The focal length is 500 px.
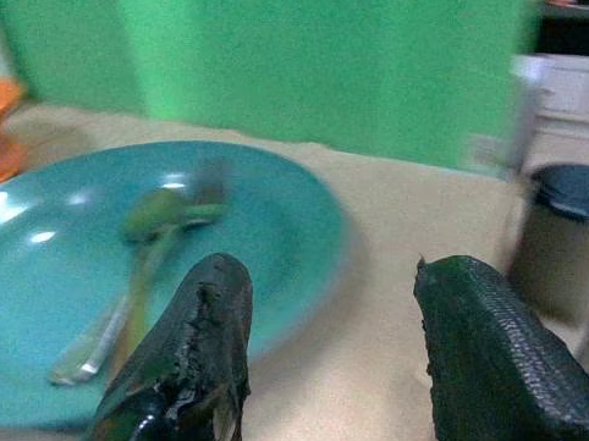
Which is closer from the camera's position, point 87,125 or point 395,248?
point 395,248

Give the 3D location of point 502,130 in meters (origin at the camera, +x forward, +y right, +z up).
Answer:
(0.331, 0.140, 0.061)

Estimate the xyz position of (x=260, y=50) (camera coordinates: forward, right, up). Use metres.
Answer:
(0.389, -0.026, 0.133)

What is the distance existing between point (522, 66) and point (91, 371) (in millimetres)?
298

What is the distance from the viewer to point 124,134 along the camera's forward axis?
1.511ft

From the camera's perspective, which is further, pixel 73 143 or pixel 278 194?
pixel 73 143

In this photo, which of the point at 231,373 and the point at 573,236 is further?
the point at 573,236

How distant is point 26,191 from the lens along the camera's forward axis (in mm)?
307

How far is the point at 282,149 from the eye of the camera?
0.407 m

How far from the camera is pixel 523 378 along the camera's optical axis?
0.201 feet

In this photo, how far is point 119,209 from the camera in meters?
0.316

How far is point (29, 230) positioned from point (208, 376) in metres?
0.271

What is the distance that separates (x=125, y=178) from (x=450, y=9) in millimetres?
235

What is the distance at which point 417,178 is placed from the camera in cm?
35.1

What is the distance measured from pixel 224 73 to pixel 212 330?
1.229 feet

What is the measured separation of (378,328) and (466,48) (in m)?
0.196

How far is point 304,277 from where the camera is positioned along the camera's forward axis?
0.226m

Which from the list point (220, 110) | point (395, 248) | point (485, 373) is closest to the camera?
point (485, 373)

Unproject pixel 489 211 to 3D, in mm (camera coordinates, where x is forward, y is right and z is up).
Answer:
(311, 124, 5)

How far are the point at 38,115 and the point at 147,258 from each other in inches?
13.49

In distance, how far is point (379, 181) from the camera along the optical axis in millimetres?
353

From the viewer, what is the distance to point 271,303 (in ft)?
0.724

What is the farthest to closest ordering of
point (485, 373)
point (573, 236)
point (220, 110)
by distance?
point (573, 236) > point (220, 110) > point (485, 373)
